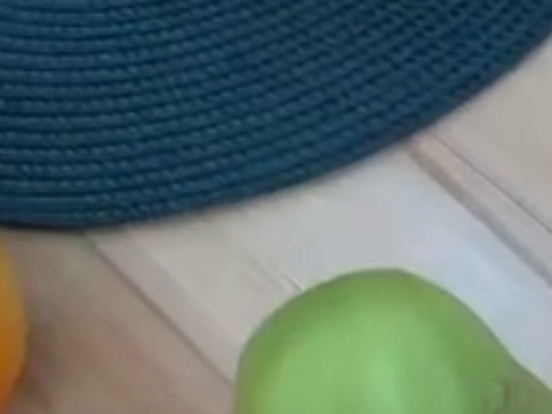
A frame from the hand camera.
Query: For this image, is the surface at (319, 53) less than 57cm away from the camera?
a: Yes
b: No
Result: a: Yes
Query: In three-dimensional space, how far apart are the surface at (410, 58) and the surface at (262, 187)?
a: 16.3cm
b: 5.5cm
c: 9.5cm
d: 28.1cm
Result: b: 5.5cm
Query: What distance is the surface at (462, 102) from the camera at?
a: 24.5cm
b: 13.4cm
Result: a: 24.5cm
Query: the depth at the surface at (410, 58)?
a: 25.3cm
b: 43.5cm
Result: a: 25.3cm
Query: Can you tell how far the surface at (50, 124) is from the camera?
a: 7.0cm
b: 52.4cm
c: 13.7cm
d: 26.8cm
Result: d: 26.8cm
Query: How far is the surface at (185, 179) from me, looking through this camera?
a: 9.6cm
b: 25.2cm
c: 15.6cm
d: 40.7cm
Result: b: 25.2cm
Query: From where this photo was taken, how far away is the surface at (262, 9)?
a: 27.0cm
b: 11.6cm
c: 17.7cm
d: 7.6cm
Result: a: 27.0cm
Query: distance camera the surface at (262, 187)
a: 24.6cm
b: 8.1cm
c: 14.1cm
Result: a: 24.6cm
